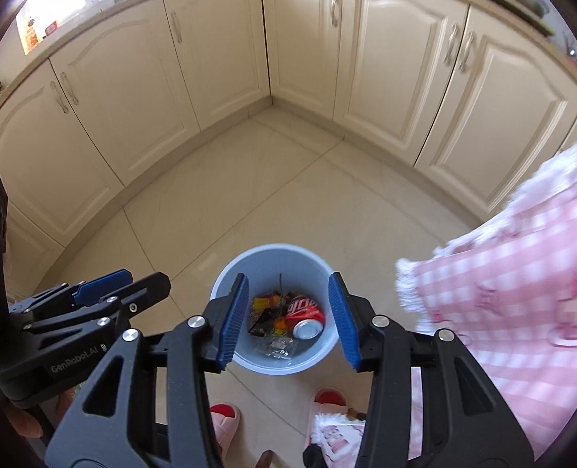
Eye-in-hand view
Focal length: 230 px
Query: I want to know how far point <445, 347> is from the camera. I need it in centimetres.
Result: Its depth is about 5.8 centimetres.
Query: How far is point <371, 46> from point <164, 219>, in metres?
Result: That's roughly 0.987 metres.
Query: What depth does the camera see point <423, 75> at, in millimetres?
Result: Around 483 millimetres.
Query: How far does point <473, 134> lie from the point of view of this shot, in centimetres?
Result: 48.6 centimetres, roughly.
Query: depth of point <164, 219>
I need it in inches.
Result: Approximately 31.5 inches.
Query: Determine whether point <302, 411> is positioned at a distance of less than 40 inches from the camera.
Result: yep
